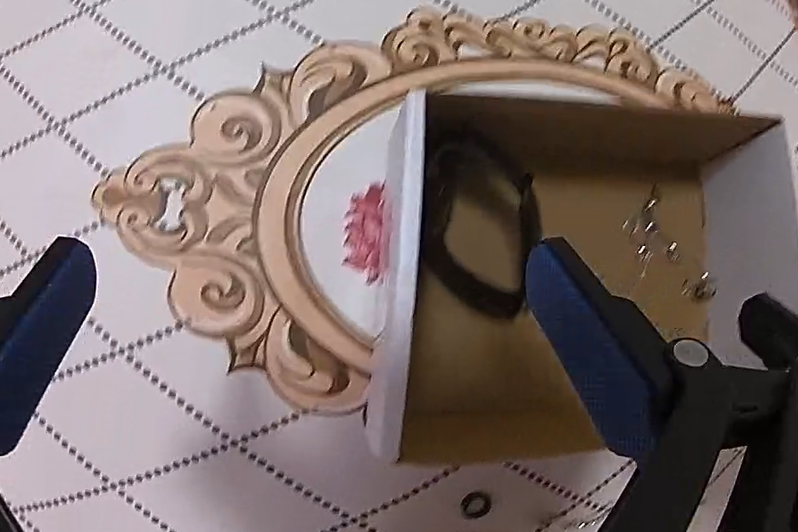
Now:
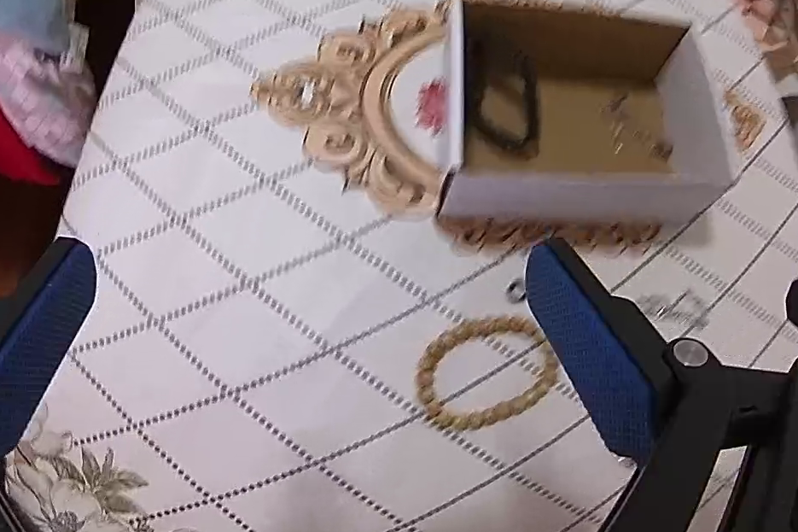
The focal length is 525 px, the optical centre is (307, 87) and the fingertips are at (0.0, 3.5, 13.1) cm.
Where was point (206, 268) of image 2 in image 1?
[58, 461]
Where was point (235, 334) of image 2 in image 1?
out of view
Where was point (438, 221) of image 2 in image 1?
[367, 422]
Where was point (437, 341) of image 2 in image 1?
out of view
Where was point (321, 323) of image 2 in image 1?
out of view
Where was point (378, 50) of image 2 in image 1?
[286, 126]
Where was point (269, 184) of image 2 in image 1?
[124, 355]
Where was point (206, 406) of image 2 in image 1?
out of view
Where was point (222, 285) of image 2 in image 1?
[80, 485]
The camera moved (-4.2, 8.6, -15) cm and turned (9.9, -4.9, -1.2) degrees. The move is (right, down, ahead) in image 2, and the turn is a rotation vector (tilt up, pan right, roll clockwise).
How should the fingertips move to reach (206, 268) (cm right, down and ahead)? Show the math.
Same point in image 1: (58, 461)
Lens distortion: too large to triangulate
Depth ≈ 30.3 cm
Right of the camera ≈ -6.1 cm
Down from the camera ≈ 11.1 cm
Offset = (right, down, depth) - fingertips = (-6.1, 11.1, 30.3) - (0.0, 3.5, 13.1) = (-6.1, 7.6, 17.2) cm
Would the fingertips close on that exact spot? no
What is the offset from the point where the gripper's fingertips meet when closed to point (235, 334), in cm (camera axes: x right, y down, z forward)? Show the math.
Same point in image 1: out of view, so can't triangulate
Depth ≈ 27.8 cm
Right of the camera ≈ -4.1 cm
Down from the camera ≈ 14.3 cm
Offset = (right, down, depth) - fingertips = (-4.1, 14.3, 27.8) - (0.0, 3.5, 13.1) = (-4.1, 10.8, 14.7) cm
Would the fingertips close on that exact spot? no
